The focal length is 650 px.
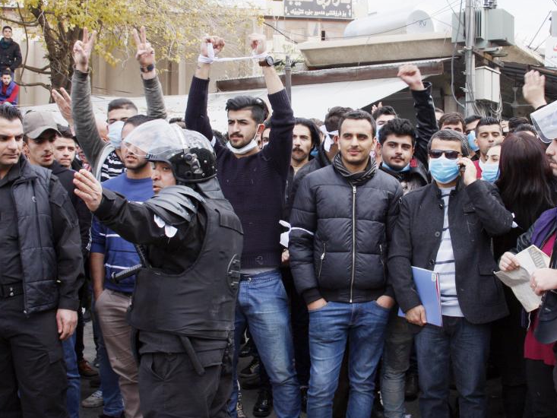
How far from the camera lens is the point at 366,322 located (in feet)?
13.4

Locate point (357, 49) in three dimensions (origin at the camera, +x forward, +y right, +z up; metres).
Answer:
(14.97, 1.83, 3.69)

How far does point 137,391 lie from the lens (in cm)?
435

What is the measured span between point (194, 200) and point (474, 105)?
11.2m

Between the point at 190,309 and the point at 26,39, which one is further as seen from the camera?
the point at 26,39

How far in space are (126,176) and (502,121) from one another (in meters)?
4.28

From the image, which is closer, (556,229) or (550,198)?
(556,229)

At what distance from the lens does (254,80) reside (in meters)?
16.0

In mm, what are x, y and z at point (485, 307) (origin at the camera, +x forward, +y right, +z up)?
(3808, 1228, -583)

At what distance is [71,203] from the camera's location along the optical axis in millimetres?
4216

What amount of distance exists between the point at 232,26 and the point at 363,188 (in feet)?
45.6

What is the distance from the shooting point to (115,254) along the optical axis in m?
4.45

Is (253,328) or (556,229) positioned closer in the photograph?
(556,229)

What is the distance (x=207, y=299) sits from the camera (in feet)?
10.3

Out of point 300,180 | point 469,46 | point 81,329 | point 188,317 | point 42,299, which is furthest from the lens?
point 469,46

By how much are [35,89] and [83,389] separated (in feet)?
63.6

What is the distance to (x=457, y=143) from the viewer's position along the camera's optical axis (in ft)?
12.9

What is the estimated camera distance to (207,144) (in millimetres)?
3317

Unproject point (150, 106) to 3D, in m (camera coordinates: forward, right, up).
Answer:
(4.79, -0.93, 0.75)

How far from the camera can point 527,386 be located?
374 cm

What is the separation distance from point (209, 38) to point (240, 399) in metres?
2.79

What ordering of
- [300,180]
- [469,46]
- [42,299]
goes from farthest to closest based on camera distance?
1. [469,46]
2. [300,180]
3. [42,299]

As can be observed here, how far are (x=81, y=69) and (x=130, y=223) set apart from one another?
7.43ft
